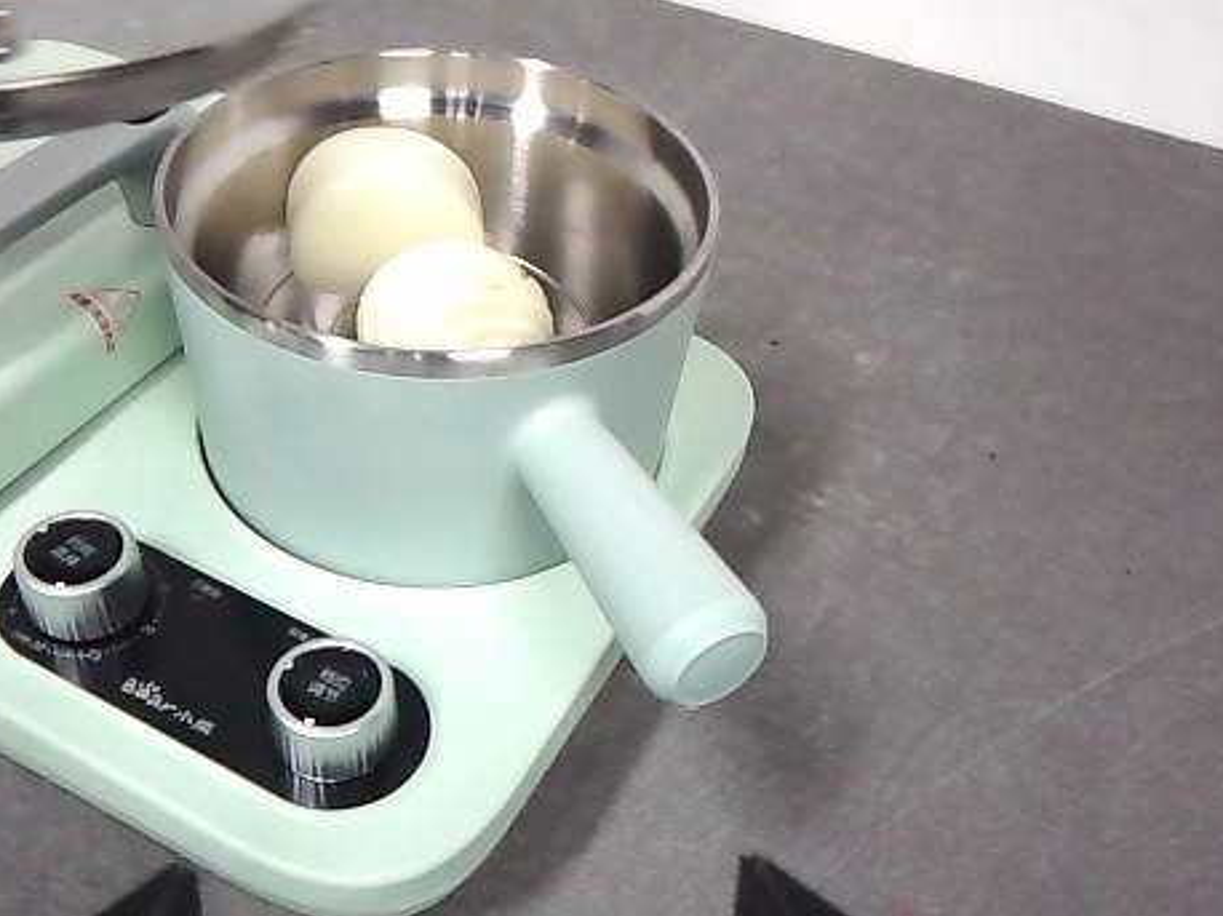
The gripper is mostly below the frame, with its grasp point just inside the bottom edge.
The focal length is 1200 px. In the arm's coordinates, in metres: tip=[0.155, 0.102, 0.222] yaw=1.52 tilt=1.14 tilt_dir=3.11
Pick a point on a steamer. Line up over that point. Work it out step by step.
Steamer: at (417, 460)
Spot straight below the gripper: below the image
Offset right in the image: about -0.016 m
Offset up in the image: about 0.183 m
Image right, in the arm's axes = (cos(yaw), sin(yaw)) = (cos(1.52), sin(1.52)) = (0.051, 0.999)
Image up, in the arm's axes = (-sin(yaw), cos(yaw)) = (-0.999, 0.051)
Move = offset right * image right + offset up * image up = -0.016 * (0.051, 0.999) + 0.183 * (-0.999, 0.051) = (-0.184, -0.007) m
New position = tip + move = (0.155, 0.102) + (-0.184, -0.007) = (-0.029, 0.095) m
Distance to move = sqrt((-0.184)^2 + (-0.007)^2) = 0.184 m
Lined up to begin with (within 0.02 m)? 0.184 >= 0.02, so no
